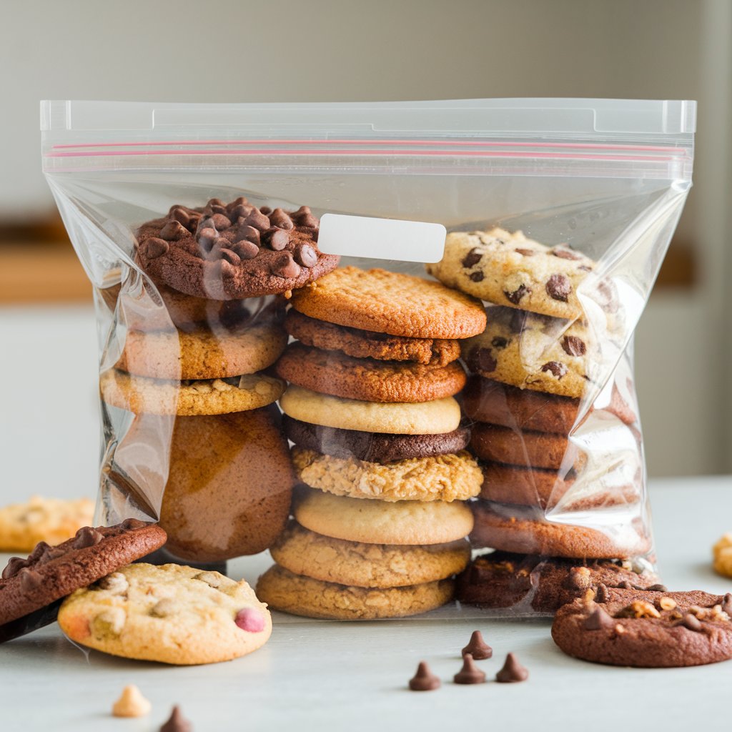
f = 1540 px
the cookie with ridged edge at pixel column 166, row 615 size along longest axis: 7.6 centimeters
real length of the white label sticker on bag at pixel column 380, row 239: 5.1 centimeters
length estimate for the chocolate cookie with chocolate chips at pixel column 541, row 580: 7.9 centimeters
